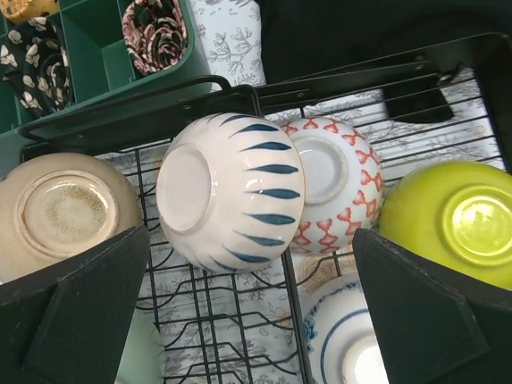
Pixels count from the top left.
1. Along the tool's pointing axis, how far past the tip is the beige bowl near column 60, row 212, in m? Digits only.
0.053
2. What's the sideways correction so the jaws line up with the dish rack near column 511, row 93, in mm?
194 right
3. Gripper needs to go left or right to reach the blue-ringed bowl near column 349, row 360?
right
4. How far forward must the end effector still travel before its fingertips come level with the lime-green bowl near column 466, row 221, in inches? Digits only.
1.9
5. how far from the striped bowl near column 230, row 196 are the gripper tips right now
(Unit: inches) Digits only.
2.0
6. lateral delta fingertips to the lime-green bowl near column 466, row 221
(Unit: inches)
5.4 right
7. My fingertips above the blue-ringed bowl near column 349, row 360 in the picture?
yes
